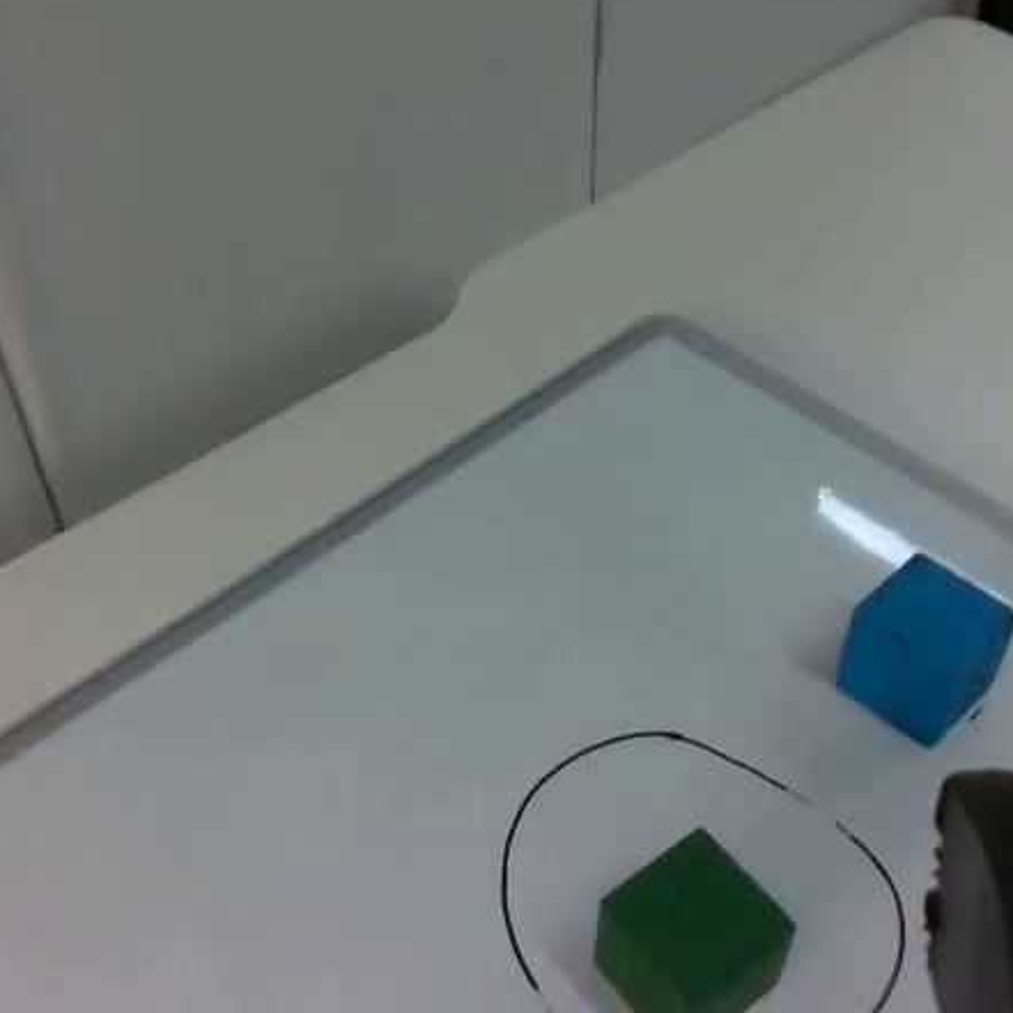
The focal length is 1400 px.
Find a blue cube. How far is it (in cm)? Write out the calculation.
Pixel: (924, 646)
Edge pixels: (877, 714), (965, 582)
Size in pixels = sqrt((965 - 877)^2 + (714 - 582)^2) = 159 px
Physical size: about 6.7 cm
Distance = focal length * physical size / size in pixels = 1400 * 6.7 / 159 = 59.0 cm
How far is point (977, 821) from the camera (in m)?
0.108
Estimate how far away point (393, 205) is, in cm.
78.6
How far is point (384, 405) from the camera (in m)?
0.771
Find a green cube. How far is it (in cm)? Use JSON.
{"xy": [694, 922], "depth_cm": 49.1}
